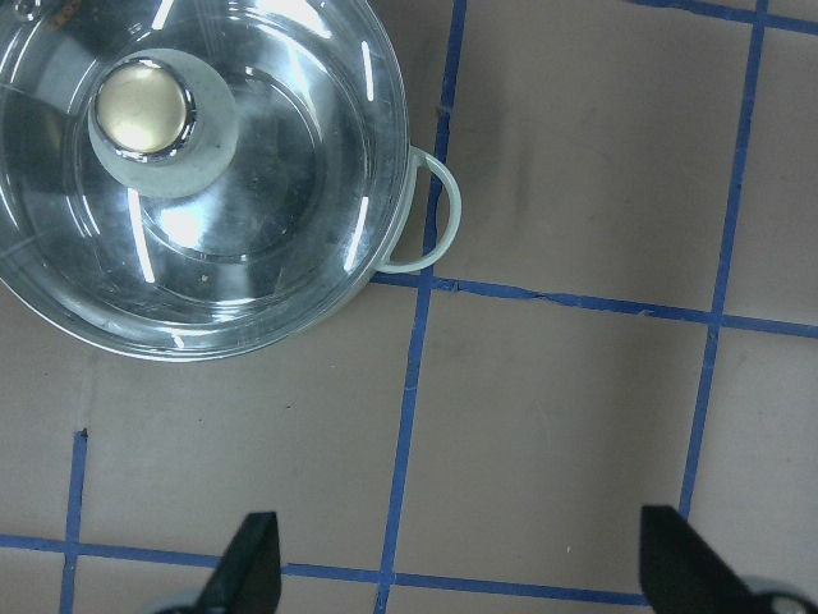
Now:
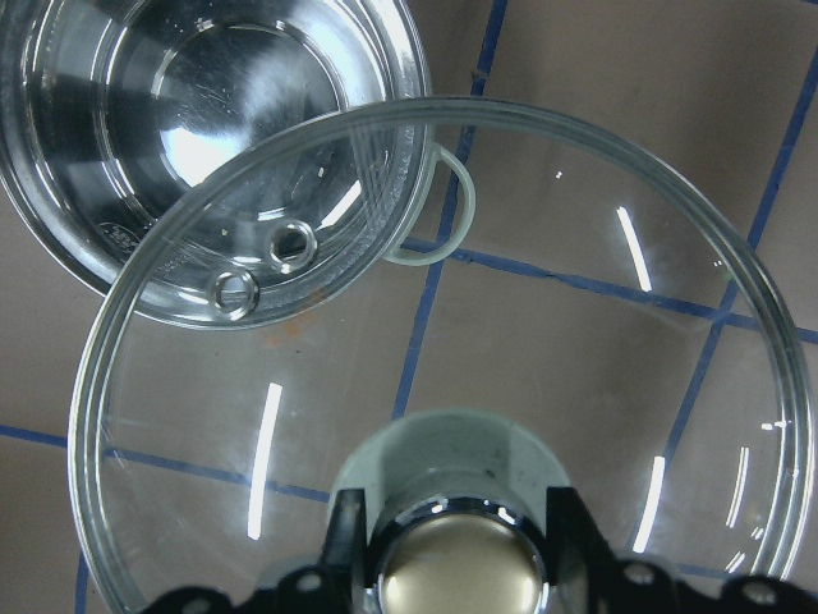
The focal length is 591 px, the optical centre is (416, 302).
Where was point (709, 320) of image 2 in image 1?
[705, 324]
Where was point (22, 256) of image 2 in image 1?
out of view
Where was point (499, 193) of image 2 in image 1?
[477, 219]
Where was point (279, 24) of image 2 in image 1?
[248, 70]
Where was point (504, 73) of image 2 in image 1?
[467, 106]
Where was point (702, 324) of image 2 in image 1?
[698, 329]
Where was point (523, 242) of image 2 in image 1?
[507, 265]
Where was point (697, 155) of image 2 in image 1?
[660, 164]
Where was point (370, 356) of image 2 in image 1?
[364, 403]
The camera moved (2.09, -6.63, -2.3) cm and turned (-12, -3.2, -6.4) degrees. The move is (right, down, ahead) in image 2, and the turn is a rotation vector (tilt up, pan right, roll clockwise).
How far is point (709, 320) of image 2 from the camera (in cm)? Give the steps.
Match in image 1: (705, 324)
Lens distortion: small
With the camera's turn undone = (705, 324) rotated by (12, 3.2, 6.4) degrees = (752, 234)
Shift in y = 234 - 320 = -86 px
Pixels from centre = 234 - 302 = -68 px
Depth = (focal length * move down - pixels from centre * move ahead) / shift = (591 * (-6.63) - (-68) * (-2.3)) / (-86) = (-3918.33 - 156.4) / (-86) = -4074.73 / (-86) = 47.4 cm
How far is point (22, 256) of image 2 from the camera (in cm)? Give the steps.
Match in image 1: out of view, so can't triangulate
Estimated depth ≈ 46.8 cm
